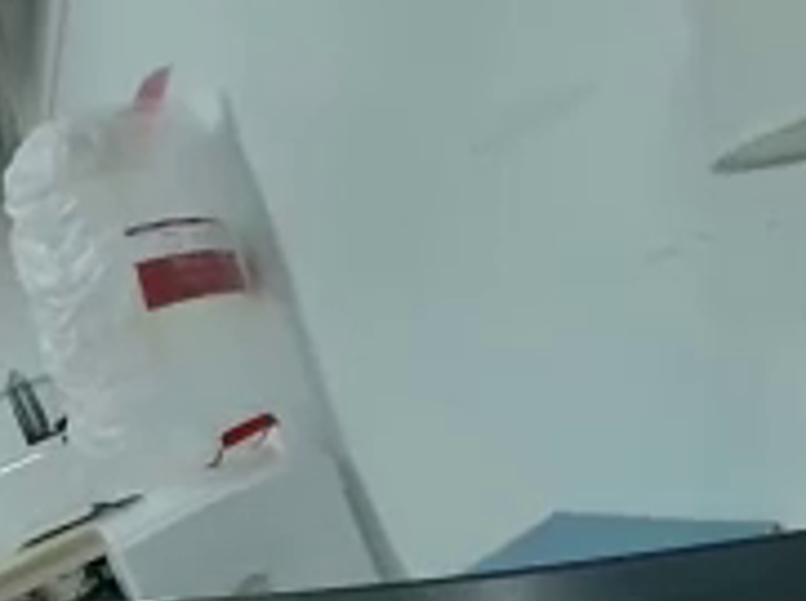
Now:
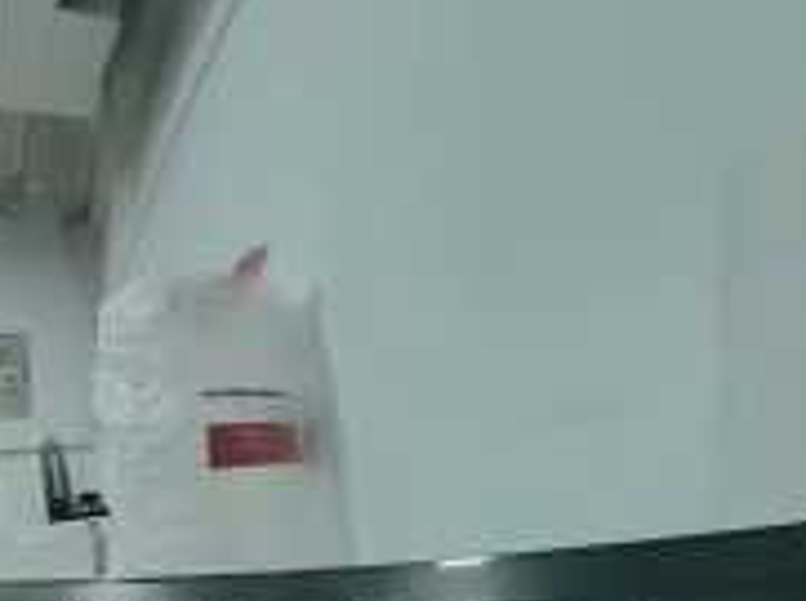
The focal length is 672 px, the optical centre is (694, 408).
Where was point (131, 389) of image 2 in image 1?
[49, 248]
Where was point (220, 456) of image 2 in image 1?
[156, 295]
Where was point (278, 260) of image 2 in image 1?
[182, 79]
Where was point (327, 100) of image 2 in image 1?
out of view
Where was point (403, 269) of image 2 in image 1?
[311, 38]
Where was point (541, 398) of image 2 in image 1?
[480, 119]
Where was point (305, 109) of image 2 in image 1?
out of view
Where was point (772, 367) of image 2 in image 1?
out of view
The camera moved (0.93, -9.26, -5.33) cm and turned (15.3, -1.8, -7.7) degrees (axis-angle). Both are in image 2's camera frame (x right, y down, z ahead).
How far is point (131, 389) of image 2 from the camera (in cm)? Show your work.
Match in image 1: (49, 248)
Lens distortion: too large to triangulate
Depth ~ 71.4 cm
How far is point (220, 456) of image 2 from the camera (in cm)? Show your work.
Match in image 1: (156, 295)
Lens distortion: too large to triangulate
Depth ~ 75.1 cm
